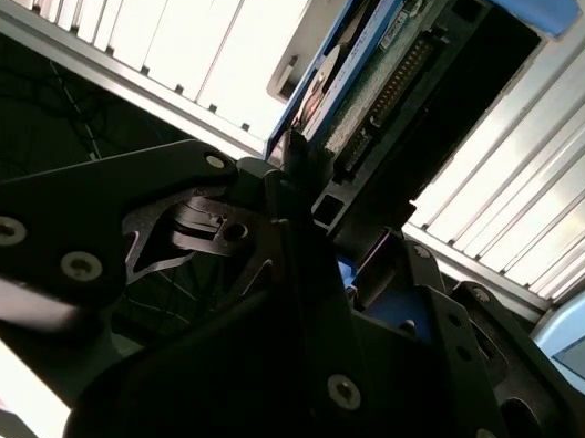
Measured from the camera, the point at column 154, row 293 sits behind the point at column 335, row 378 by 1616 mm.
From where the picture was taken, the point at column 24, row 355 is about 67 mm away.
The estimated depth of the point at column 13, row 384 from the camera is 69 mm.
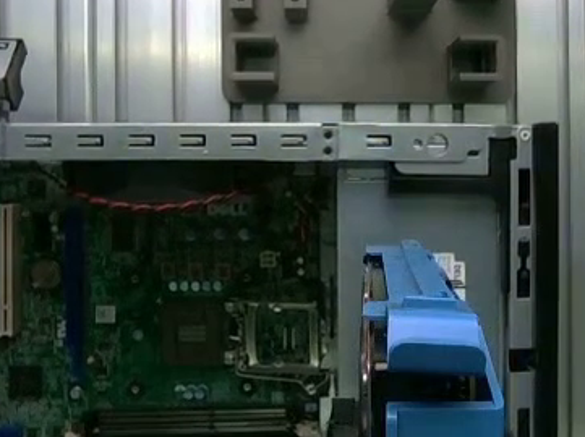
From where the picture was taken, the point at column 461, row 203 is about 297 mm away.
The estimated depth of the point at column 107, row 195 from the camera is 301 mm.
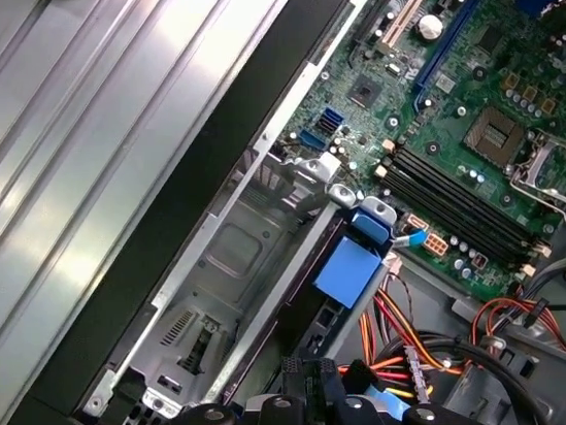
From where the picture was taken, the point at column 141, row 184 is about 340 mm away.
The estimated depth of the point at column 551, row 191 from the camera is 325 mm.
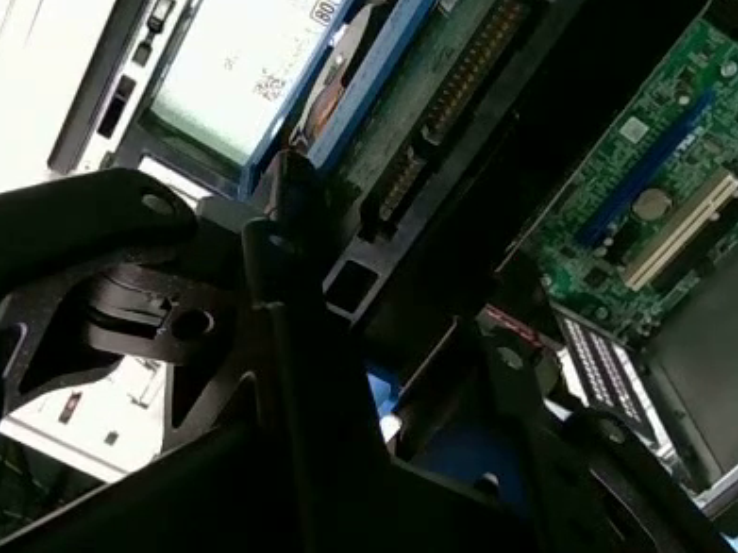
From where the picture was taken, the point at column 519, row 0 is about 116 mm away.
The estimated depth of the point at column 406, row 229 from the camera is 130 mm.
